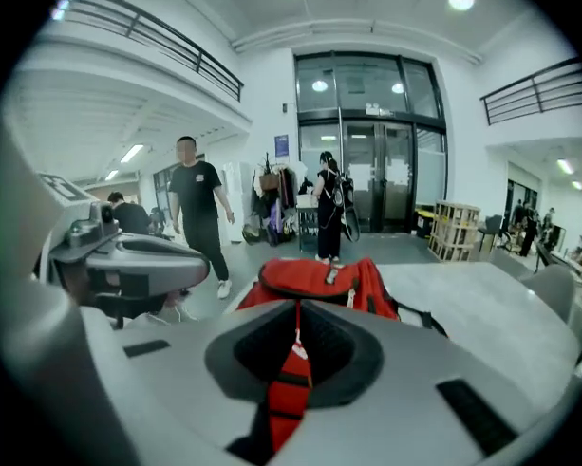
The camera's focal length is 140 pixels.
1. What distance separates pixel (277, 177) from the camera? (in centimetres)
242.2 centimetres
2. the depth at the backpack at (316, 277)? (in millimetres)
281 millimetres
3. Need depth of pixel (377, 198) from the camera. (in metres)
2.766 metres
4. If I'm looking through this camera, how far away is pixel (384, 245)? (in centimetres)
236.4 centimetres
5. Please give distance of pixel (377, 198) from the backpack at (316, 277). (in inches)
125.6 inches
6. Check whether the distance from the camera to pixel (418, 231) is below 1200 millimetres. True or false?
false
